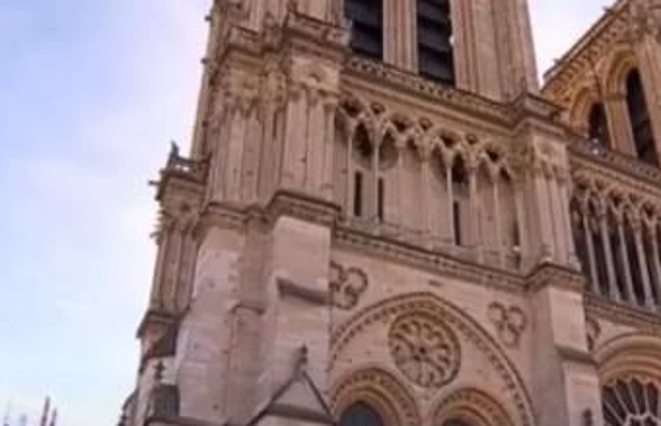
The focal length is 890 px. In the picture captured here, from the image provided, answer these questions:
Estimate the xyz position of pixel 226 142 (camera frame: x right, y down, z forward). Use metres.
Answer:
(-2.32, -1.57, 19.95)

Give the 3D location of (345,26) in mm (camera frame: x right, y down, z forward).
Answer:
(374, -4737, 22559)

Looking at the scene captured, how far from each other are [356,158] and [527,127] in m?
5.06

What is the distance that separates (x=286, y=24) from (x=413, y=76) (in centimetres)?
386

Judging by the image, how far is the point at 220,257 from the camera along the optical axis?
18045 millimetres

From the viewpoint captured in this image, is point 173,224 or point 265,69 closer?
point 265,69

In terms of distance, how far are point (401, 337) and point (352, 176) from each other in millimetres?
4141

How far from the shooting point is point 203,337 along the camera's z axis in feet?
55.9

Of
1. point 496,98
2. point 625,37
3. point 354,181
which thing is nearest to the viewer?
point 354,181

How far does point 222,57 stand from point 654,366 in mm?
13443

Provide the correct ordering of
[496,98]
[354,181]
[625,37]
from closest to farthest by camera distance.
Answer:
[354,181] < [496,98] < [625,37]

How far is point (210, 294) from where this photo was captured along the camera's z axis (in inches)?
691

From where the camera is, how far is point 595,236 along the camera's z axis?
24296mm

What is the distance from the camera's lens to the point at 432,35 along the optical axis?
26867mm

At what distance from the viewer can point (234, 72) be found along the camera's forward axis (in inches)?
832

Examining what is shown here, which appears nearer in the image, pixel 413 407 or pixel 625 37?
pixel 413 407

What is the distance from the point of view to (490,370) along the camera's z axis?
774 inches

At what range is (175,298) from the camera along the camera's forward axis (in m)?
25.0

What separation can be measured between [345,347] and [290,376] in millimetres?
2254

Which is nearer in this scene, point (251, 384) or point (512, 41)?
point (251, 384)

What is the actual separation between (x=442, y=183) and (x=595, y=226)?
5165 millimetres

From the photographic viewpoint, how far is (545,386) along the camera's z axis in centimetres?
1952

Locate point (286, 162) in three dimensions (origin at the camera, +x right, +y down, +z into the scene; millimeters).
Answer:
(-934, -1086, 19073)
